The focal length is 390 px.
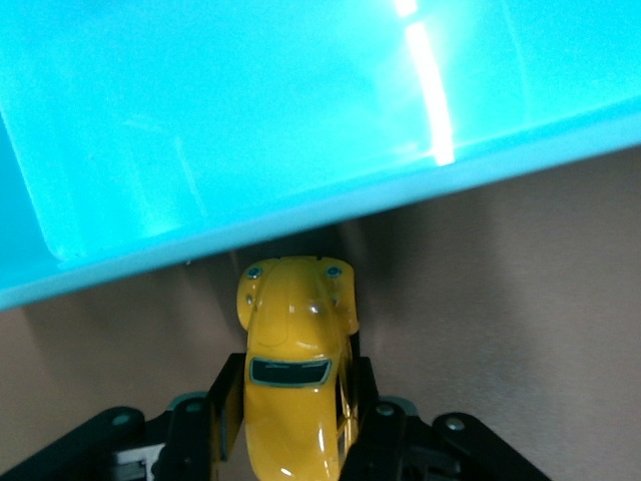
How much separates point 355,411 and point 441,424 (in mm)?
39

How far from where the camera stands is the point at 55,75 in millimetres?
185

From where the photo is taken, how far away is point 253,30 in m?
0.165

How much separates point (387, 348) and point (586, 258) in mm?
88

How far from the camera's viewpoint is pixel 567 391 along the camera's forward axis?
0.527 ft

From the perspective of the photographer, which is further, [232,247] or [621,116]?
[232,247]

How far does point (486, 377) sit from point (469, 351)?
1.4 cm

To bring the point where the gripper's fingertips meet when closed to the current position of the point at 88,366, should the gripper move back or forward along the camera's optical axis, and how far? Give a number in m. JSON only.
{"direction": "forward", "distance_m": 0.039}

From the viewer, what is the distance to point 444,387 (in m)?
0.170

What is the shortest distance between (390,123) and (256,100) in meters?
0.058

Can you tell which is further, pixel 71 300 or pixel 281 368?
pixel 71 300

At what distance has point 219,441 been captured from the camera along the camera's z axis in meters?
0.122

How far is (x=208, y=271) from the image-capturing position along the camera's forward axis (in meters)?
0.183

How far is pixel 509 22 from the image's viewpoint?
0.143 m

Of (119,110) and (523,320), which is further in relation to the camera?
(119,110)

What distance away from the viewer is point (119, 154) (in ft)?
0.602

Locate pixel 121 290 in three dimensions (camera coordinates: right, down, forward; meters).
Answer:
(-0.101, 0.023, 0.192)

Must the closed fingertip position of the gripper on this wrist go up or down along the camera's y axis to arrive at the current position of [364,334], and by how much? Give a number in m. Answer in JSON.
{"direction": "up", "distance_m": 0.022}

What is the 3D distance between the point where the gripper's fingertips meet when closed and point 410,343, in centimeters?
5.2

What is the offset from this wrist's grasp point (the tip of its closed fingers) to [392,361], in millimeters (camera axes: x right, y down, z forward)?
(41, -10, 9)

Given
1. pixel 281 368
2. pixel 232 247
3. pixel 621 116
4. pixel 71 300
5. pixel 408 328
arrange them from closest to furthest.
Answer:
pixel 621 116 → pixel 232 247 → pixel 281 368 → pixel 408 328 → pixel 71 300

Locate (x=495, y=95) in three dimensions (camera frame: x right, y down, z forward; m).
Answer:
(0.066, -0.057, 0.147)

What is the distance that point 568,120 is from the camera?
0.469 ft

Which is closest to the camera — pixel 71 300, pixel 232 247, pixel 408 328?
pixel 232 247

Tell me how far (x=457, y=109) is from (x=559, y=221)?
60 millimetres

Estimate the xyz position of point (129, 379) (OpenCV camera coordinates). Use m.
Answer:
(-0.101, 0.070, 0.200)
